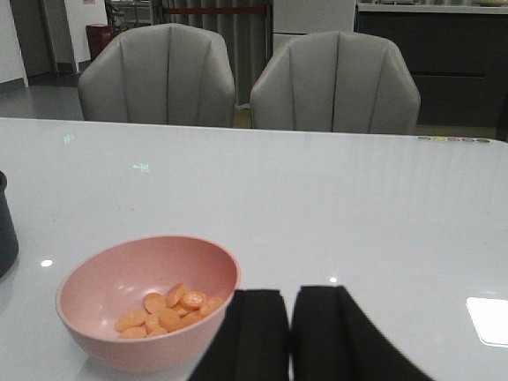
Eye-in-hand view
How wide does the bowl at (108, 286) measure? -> Maybe 4.9 in.
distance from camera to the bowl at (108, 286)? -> Roughly 14.5 in.
